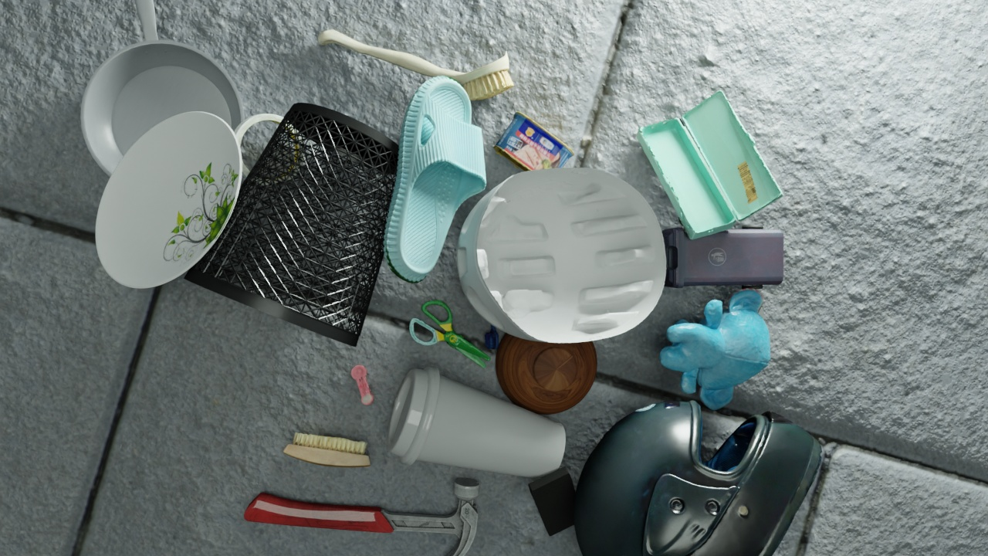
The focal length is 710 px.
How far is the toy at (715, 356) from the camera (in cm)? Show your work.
Opposite edges: (664, 367), (759, 293)
Actual size across the view ≈ 16.9 cm
Apparent size = √((759 - 664)² + (367 - 293)²) = 120 px
Distance from the camera = focal length · actual size / apparent size = 710 · 16.9 / 120 = 100.0 cm
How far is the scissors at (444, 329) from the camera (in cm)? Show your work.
Opposite edges: (428, 300), (484, 367)
Actual size across the view ≈ 12.3 cm
Apparent size = √((484 - 428)² + (367 - 300)²) = 87 px
Distance from the camera = focal length · actual size / apparent size = 710 · 12.3 / 87 = 100.4 cm
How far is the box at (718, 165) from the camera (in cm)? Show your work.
Opposite edges: (687, 111), (743, 220)
Actual size across the view ≈ 16.8 cm
Apparent size = √((743 - 687)² + (220 - 111)²) = 123 px
Distance from the camera = focal length · actual size / apparent size = 710 · 16.8 / 123 = 97.0 cm
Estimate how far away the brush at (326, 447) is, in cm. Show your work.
Opposite edges: (284, 449), (369, 459)
Actual size across the view ≈ 11.7 cm
Apparent size = √((369 - 284)² + (459 - 449)²) = 86 px
Distance from the camera = focal length · actual size / apparent size = 710 · 11.7 / 86 = 96.6 cm
